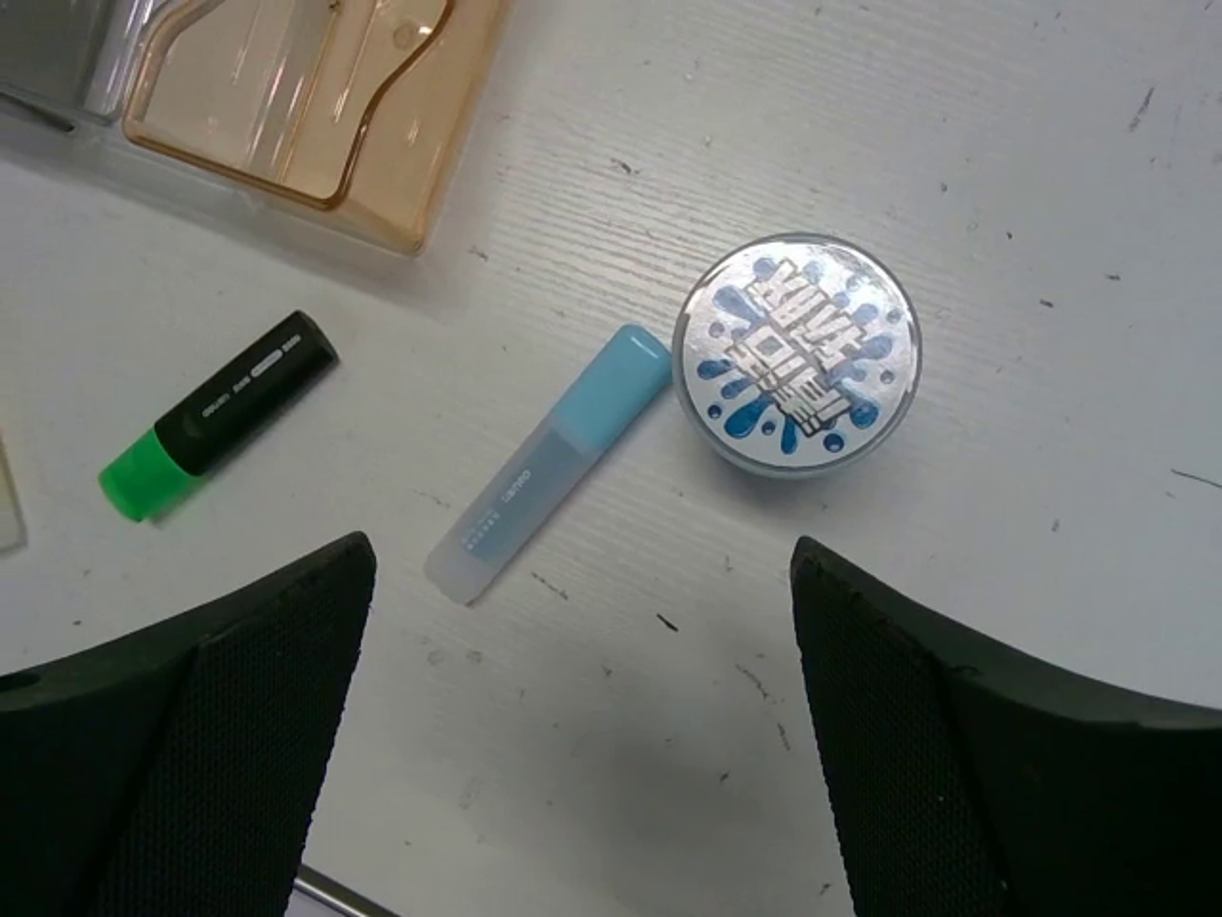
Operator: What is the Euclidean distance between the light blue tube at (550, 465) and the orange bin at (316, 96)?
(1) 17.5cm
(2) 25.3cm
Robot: 1
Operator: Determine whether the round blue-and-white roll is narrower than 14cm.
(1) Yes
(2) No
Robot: 1
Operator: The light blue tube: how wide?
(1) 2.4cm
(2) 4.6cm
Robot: 1
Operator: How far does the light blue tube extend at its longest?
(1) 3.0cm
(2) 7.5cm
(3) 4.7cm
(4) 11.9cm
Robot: 4
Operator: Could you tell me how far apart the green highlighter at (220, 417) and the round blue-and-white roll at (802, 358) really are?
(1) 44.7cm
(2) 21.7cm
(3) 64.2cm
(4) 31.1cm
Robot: 2
